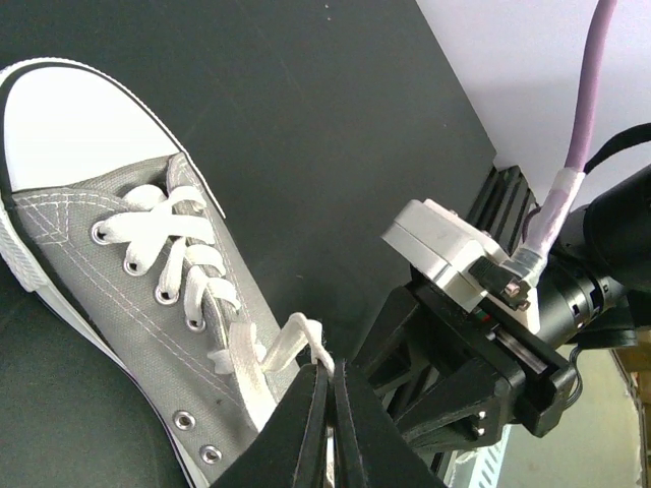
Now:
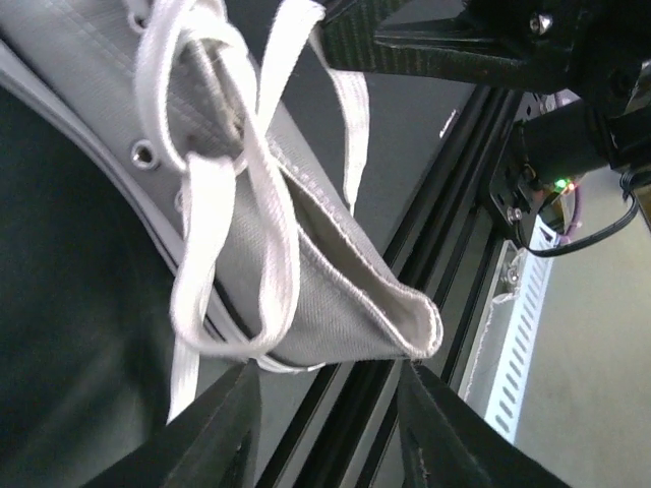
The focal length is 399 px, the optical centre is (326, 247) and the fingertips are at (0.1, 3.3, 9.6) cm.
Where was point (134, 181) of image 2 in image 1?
[173, 432]
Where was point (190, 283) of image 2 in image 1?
out of view
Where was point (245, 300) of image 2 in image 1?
out of view
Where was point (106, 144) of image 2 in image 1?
[155, 406]
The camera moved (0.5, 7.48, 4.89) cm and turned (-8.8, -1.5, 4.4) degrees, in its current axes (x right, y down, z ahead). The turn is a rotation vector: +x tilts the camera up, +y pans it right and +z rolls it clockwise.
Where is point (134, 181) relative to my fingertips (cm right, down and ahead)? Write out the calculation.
In image 1: (173, 432)
Lens distortion: small
Without the rotation = (173, 432) rotated by (8.8, 1.5, -4.4) degrees = (205, 371)
Disparity in y = 371 - 181 = 190 px
Pixels from centre = 371 - 247 = 124 px
Depth = (focal length * move down - pixels from centre * move ahead) / disparity = (399 * 7.48 - 124 * 4.89) / 190 = (2984.52 - 606.36) / 190 = 2378.16 / 190 = 12.5 cm
Right of the camera = (x - centre x) * depth / focal length = (134 - 326) * 12.5 / 399 = -6.0 cm
Down from the camera = (y - centre y) * depth / focal length = (181 - 247) * 12.5 / 399 = -2.1 cm
From the fingertips = (right, down, depth) - fingertips = (-6.0, -2.1, 12.5) - (0.1, 3.3, 9.6) = (-6.1, -5.4, 2.9) cm
Would the fingertips close on that exact spot? no
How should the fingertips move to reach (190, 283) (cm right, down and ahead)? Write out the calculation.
In image 1: out of view, so can't triangulate
Estimated depth ~ 10.2 cm
Right of the camera = (x - centre x) * depth / focal length = (190 - 326) * 10.2 / 399 = -3.5 cm
Down from the camera = (y - centre y) * depth / focal length = (283 - 247) * 10.2 / 399 = 0.9 cm
From the fingertips = (right, down, depth) - fingertips = (-3.5, 0.9, 10.2) - (0.1, 3.3, 9.6) = (-3.6, -2.4, 0.6) cm
Would the fingertips close on that exact spot? no
